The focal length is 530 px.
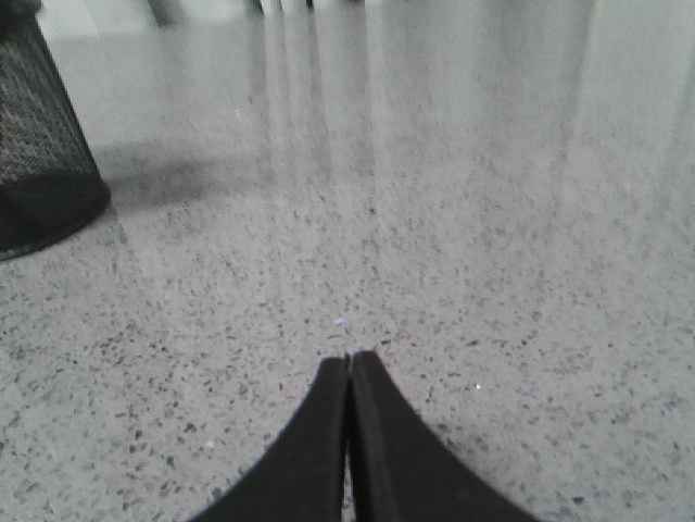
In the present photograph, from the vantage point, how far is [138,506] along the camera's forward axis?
0.469 feet

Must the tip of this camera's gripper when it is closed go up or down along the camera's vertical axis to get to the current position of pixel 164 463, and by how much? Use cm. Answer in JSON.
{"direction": "down", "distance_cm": 2.9}

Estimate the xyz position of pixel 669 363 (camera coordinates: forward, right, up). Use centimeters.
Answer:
(16.4, 9.7, -3.5)

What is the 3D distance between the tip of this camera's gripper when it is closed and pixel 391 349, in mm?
62

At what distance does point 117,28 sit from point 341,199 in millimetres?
440

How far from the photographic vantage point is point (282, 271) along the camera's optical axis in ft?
0.71

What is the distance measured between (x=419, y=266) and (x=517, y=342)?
50mm

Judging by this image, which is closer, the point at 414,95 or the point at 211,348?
the point at 211,348

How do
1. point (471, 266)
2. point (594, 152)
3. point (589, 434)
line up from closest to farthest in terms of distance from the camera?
point (589, 434) → point (471, 266) → point (594, 152)

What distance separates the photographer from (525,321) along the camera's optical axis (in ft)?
0.60

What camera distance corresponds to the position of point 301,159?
0.963 ft

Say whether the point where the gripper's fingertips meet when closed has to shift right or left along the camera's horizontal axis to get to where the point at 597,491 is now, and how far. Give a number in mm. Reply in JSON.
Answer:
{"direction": "right", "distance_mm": 61}

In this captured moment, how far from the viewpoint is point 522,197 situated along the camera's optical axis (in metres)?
0.24

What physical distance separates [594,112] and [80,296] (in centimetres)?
28.1

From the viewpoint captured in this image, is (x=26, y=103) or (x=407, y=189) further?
(x=407, y=189)

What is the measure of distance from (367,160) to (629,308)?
0.492 feet

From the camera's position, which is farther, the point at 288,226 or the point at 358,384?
the point at 288,226

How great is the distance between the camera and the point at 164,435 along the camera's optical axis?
160 millimetres

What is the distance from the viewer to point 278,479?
7.0 cm

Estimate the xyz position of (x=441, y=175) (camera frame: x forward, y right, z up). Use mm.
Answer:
(266, 45, 37)

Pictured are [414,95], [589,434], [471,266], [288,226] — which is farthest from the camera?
[414,95]

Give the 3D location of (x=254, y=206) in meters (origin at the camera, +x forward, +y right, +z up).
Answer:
(0.258, -0.047, 0.021)

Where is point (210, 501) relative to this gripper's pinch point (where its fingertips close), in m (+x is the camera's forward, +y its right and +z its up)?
(0.025, -0.038, -0.035)

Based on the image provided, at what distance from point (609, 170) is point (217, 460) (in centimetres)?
21.5

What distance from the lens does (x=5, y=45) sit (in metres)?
0.20

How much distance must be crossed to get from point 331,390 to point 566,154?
0.724 ft

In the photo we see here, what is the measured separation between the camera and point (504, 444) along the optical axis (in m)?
0.15
